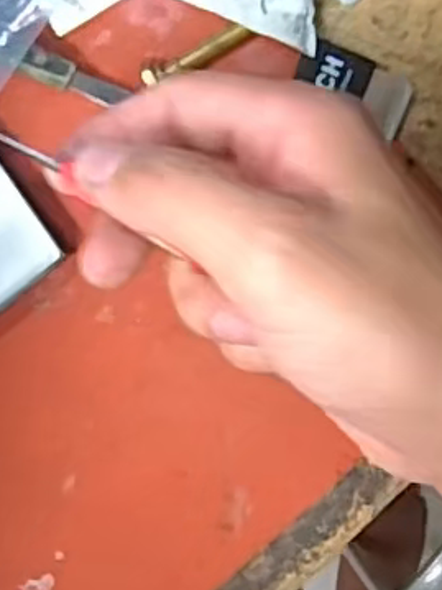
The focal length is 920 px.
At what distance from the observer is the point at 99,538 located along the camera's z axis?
0.358 meters

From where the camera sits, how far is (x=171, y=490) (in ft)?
1.152

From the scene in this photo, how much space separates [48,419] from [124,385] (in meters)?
0.032

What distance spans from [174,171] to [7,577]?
0.214 metres

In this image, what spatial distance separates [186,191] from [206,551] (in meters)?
0.187

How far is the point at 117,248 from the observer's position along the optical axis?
0.261 metres

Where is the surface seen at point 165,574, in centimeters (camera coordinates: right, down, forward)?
(-2.1, 10.8, 35.7)

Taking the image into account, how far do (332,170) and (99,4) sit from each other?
0.502 feet

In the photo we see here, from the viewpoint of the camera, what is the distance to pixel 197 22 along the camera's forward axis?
327 millimetres

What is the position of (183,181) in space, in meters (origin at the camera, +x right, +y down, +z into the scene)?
(-0.009, -0.026, 0.214)

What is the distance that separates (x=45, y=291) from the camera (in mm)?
347

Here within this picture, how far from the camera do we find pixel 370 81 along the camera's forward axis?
327 millimetres

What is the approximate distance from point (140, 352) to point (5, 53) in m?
0.116

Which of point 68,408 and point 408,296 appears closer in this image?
point 408,296

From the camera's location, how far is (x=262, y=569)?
1.175 feet

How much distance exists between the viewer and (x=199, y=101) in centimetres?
24.9

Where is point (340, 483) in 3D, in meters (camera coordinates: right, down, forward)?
(0.046, 0.073, 0.353)

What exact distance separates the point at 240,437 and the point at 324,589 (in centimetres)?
79.6

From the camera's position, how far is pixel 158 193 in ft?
0.708
